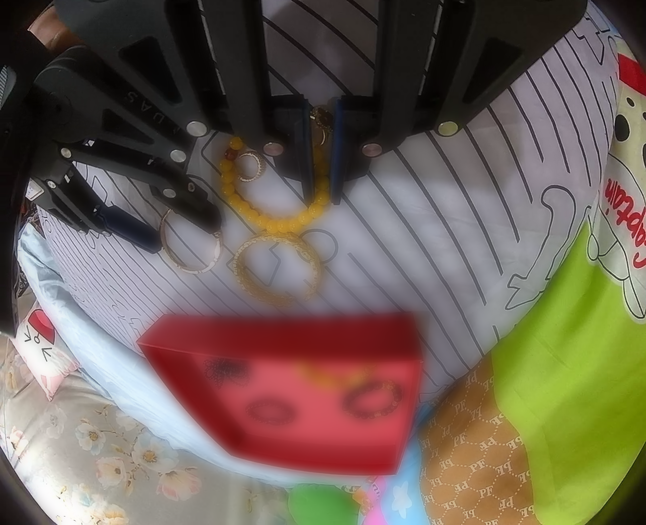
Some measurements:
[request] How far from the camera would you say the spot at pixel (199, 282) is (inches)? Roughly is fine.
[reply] 7 in
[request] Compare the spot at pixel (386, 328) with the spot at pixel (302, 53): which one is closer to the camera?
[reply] the spot at pixel (302, 53)
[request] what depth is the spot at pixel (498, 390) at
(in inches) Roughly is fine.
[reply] 6 in
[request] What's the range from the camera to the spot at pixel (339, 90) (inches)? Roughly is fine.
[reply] 4 in
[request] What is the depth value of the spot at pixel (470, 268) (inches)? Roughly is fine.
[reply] 5 in
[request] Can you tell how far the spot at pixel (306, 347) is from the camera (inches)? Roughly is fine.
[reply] 6 in
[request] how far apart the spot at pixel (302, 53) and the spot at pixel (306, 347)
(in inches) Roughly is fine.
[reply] 7 in
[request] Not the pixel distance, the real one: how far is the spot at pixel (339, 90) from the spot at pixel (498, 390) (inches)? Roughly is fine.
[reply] 9 in
